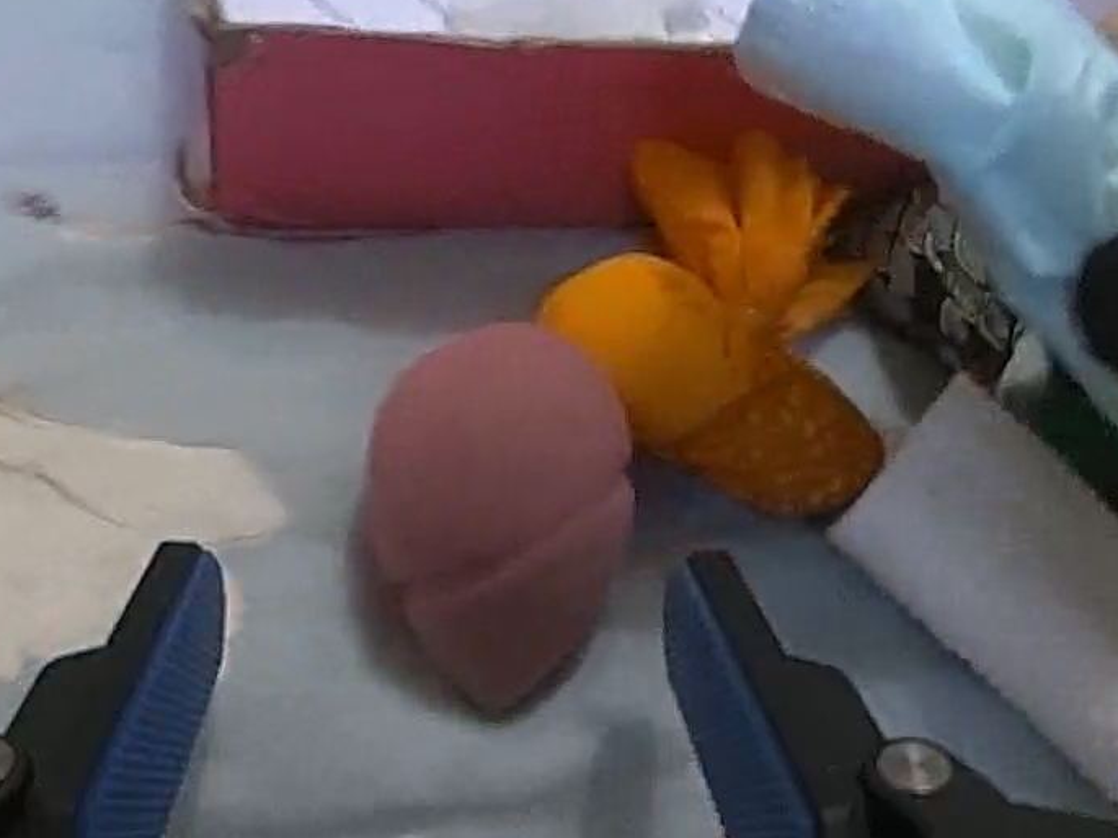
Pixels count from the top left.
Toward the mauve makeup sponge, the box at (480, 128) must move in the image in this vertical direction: down.
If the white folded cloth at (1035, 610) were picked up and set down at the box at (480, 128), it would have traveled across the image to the left.
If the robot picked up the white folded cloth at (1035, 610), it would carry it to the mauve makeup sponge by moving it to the left in the frame.
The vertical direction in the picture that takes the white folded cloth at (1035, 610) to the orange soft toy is up.
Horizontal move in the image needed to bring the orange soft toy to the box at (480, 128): left.
